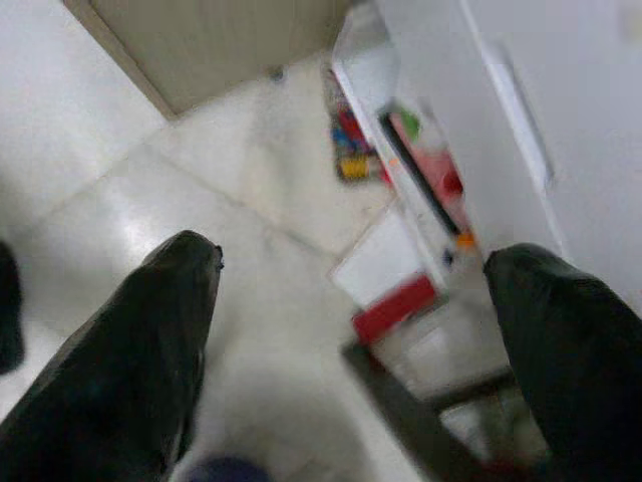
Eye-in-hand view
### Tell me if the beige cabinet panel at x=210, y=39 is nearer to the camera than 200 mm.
No.

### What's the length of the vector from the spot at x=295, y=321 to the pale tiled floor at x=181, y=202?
It comes to 259 mm.

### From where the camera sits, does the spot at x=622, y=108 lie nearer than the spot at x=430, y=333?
Yes.

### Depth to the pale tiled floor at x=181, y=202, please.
The depth is 624 mm.

